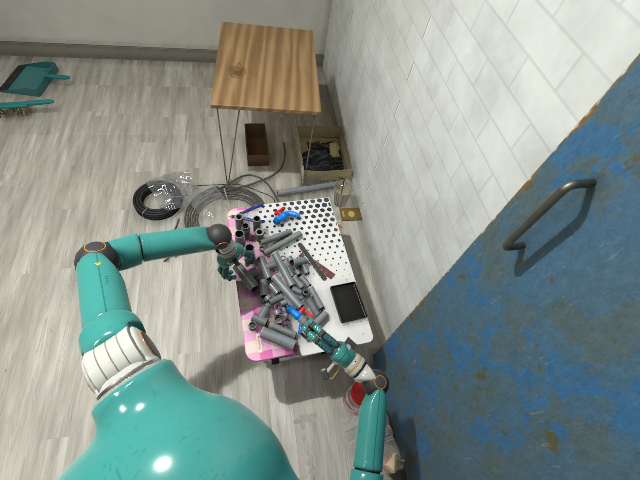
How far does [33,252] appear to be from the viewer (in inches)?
59.51

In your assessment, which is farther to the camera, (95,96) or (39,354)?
(95,96)

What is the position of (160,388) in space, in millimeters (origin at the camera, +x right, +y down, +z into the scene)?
(-251, 234, 585)

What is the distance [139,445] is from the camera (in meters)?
0.501

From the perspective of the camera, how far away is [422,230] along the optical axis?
1.207 metres

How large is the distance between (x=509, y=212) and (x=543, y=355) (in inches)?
9.69

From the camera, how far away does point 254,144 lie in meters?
2.004

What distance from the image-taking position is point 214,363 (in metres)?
1.371

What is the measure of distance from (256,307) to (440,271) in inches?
23.40

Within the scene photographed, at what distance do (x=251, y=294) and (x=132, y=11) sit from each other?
183.5 centimetres

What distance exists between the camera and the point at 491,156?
85.3cm

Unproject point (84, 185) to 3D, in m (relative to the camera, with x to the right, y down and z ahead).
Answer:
(-1.089, -0.252, 1.721)

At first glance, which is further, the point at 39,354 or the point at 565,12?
the point at 39,354

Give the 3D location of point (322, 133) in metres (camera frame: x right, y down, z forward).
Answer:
(0.014, -0.597, 2.087)

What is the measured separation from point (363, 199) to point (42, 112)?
1.720 m

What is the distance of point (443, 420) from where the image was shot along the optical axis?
96.6 centimetres

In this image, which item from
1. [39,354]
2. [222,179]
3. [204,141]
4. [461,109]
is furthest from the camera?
[204,141]

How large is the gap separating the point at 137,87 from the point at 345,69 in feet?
3.913

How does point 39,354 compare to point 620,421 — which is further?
point 39,354

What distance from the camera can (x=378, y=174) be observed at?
5.158ft

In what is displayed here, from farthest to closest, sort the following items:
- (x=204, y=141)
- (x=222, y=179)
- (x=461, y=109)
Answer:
(x=204, y=141), (x=222, y=179), (x=461, y=109)

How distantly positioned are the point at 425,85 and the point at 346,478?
128.5 centimetres

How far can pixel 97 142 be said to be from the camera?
1.871 m
